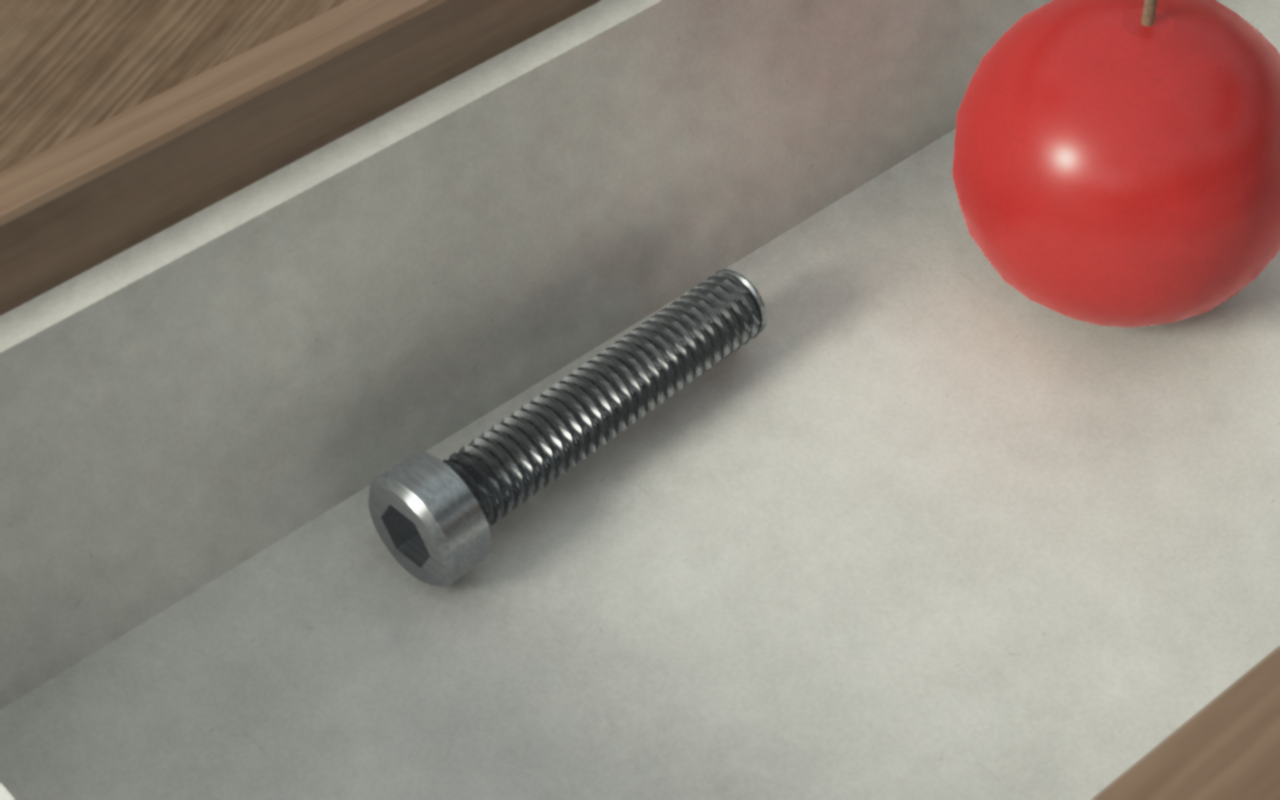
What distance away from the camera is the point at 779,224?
0.540 meters

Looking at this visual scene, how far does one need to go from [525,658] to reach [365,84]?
0.361 feet

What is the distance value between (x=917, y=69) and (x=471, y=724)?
0.189 meters

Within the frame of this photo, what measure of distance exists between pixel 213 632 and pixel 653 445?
0.316ft

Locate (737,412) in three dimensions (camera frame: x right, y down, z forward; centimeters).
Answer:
(2.0, 0.3, 50.3)

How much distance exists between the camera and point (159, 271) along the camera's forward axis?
42.1 cm

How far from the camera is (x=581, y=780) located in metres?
0.438

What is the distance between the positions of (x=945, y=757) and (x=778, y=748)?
0.030 meters

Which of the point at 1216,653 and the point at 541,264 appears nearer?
the point at 1216,653

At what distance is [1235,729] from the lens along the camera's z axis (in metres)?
0.300

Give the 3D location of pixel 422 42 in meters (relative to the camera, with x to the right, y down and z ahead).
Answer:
(-0.040, -0.065, 0.446)

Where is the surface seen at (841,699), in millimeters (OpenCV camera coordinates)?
(37, 55, 449)

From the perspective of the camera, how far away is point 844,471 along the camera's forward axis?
1.609 feet

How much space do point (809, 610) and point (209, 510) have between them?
0.115 meters

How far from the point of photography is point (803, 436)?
1.633ft

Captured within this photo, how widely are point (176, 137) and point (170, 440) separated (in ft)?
0.194

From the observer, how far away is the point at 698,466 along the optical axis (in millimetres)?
493

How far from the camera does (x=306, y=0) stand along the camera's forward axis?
2.922 meters

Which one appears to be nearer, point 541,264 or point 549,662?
point 549,662

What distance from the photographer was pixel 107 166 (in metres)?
0.412
